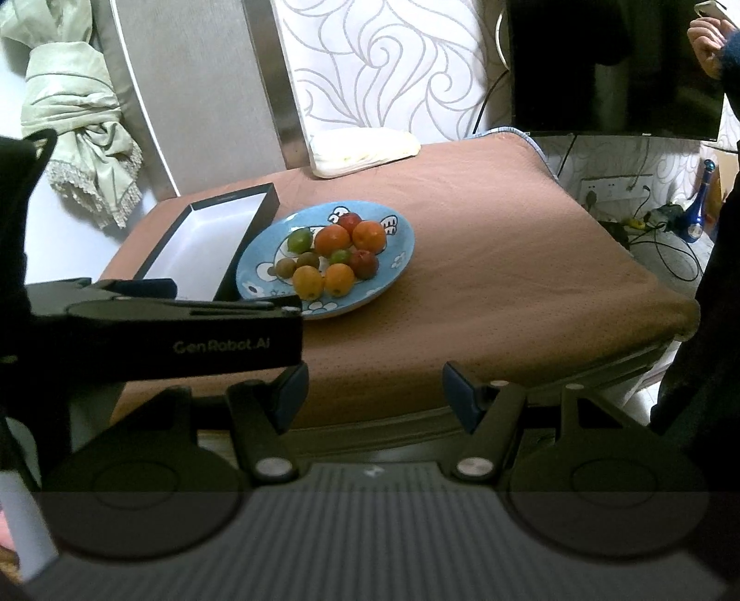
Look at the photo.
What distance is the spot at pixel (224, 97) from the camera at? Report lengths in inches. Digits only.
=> 22.8
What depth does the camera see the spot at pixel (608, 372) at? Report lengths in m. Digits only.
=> 0.250
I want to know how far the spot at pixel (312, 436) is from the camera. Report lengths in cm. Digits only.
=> 26.1
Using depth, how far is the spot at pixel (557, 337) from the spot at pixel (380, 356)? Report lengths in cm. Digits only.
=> 15.2
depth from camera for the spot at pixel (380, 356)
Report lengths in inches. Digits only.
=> 11.1
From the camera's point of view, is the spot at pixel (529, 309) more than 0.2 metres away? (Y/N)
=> Y
